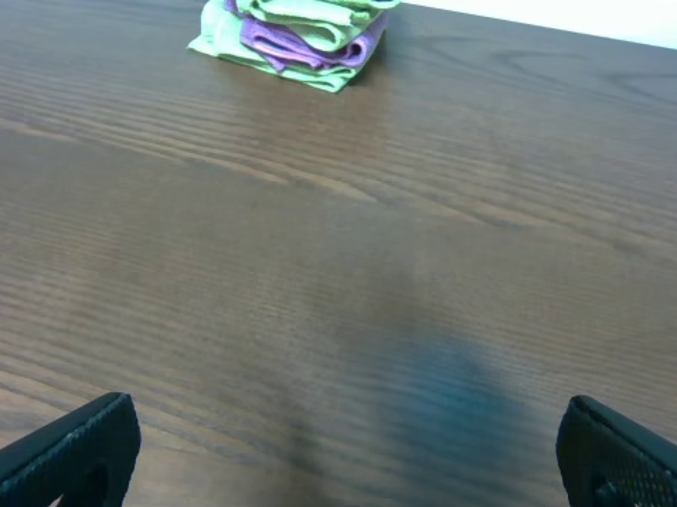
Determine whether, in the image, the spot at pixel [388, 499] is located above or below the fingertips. below
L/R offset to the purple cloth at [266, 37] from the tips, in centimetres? left 6.4 cm
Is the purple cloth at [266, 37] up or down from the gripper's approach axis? up
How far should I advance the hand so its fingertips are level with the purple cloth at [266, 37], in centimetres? around 34.2 cm
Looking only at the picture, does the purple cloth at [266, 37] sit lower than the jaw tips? no
